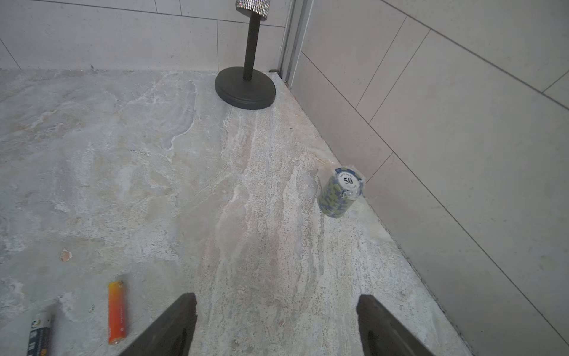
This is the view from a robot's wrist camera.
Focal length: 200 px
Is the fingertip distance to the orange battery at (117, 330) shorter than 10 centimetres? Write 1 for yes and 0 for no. 0
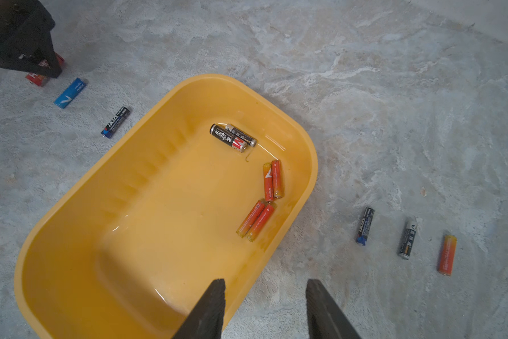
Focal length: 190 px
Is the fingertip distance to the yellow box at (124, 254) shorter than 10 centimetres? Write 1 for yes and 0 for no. 0
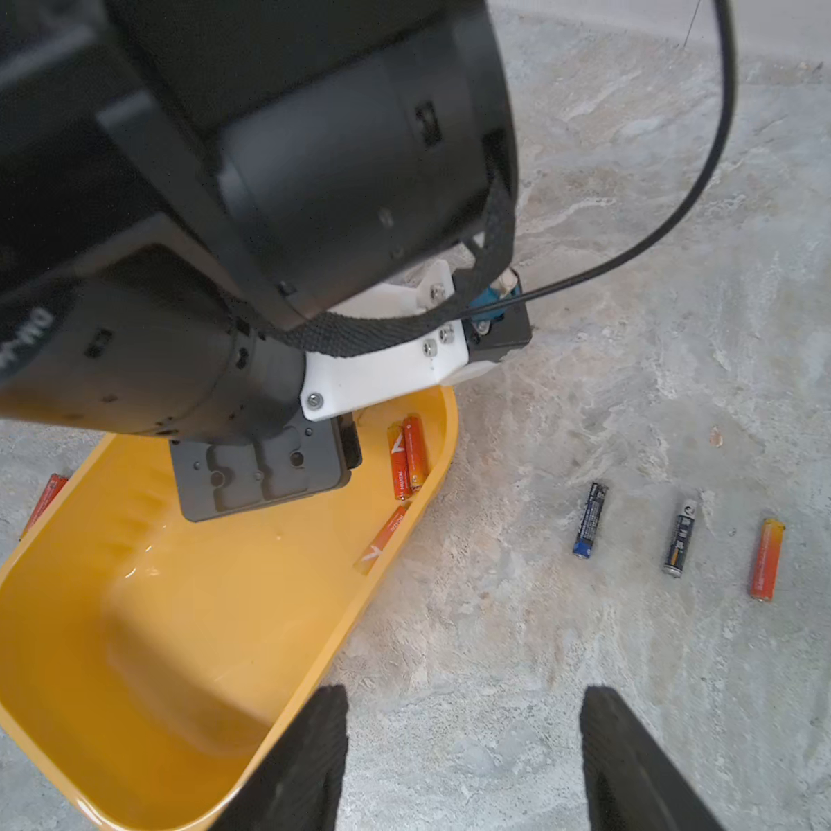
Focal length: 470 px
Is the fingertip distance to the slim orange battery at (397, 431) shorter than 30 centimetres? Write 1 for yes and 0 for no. 1
